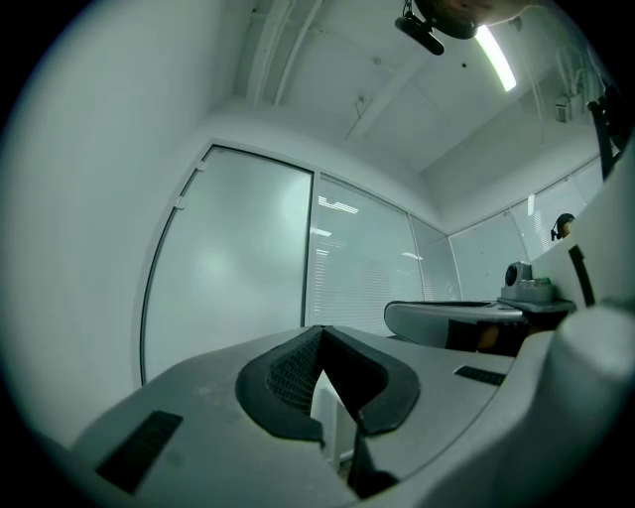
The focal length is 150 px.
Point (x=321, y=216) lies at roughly 1.1 metres from the camera.
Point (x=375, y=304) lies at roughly 1.1 metres from the camera.
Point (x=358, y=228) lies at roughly 1.2 metres from the camera.
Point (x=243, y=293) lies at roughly 0.7 metres from the camera.
